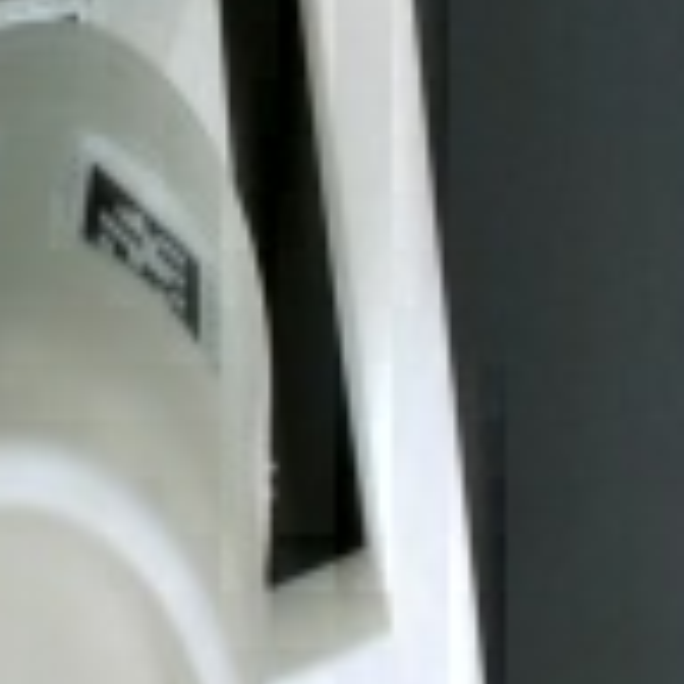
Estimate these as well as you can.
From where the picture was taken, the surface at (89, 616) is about 5.6 in away.
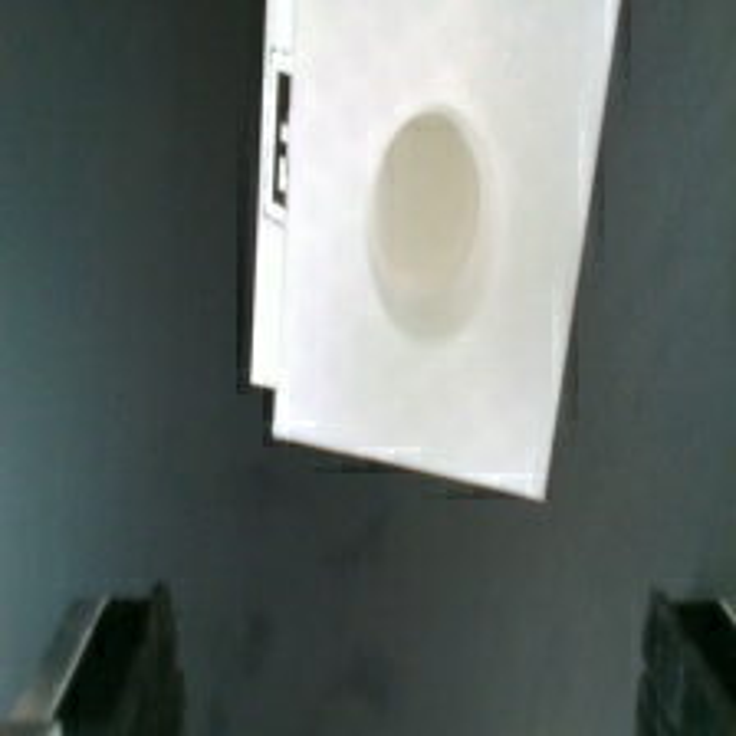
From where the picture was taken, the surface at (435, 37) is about 3.6 in away.
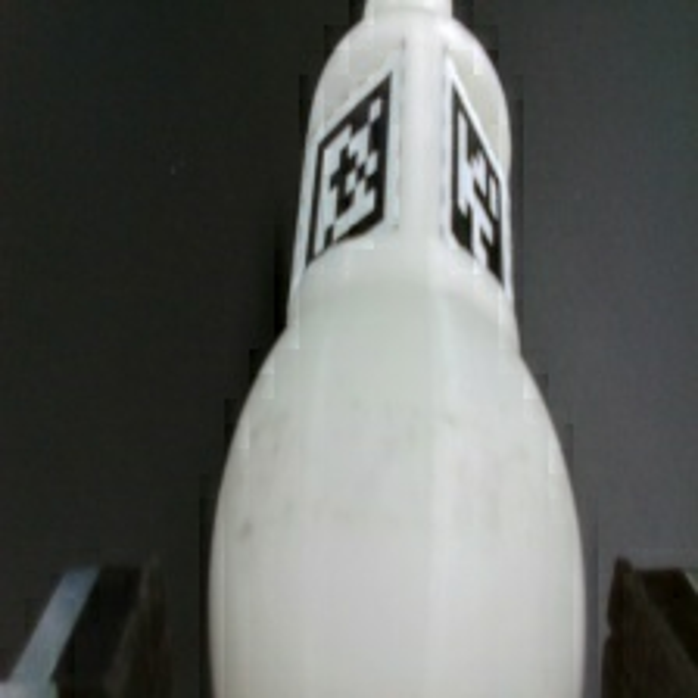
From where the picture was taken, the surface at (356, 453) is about 2.4 in away.
